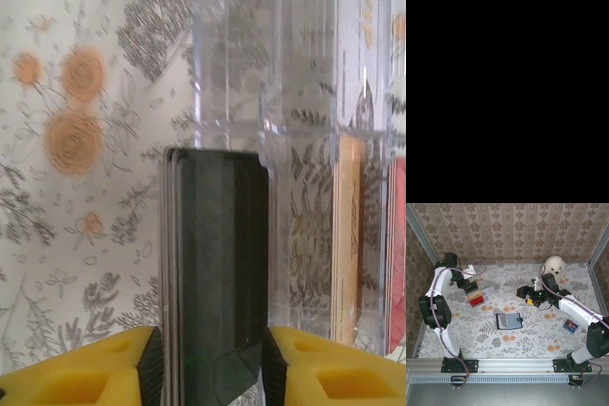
Current distance from fingertips to the black card at <216, 263>? Reply in plain English.
About 3.4 cm from the black card at <216, 263>.

